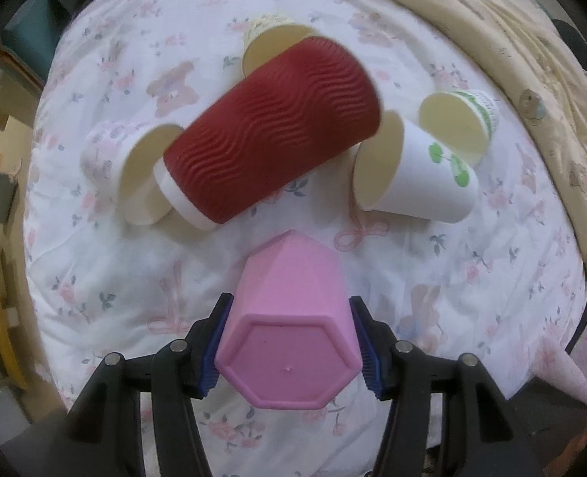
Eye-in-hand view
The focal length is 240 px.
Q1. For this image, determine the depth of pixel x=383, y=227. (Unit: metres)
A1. 0.176m

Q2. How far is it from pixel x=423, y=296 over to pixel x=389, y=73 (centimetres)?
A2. 22.7cm

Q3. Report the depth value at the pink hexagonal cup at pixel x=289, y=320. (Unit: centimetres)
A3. 7.4cm

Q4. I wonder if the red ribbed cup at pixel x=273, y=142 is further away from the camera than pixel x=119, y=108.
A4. nope

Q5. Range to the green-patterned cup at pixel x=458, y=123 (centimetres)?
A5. 14.2cm

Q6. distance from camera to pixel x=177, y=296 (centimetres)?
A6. 15.7cm

